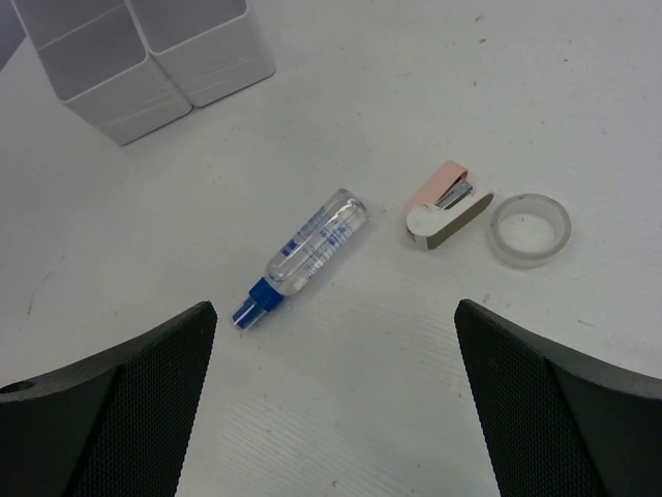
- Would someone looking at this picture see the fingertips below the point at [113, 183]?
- Yes.
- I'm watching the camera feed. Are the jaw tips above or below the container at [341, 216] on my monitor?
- The jaw tips appear below the container at [341, 216] in the camera image.
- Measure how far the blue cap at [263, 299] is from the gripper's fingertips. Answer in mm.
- roughly 158 millimetres
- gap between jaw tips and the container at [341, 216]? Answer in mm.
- The gap is 166 millimetres.
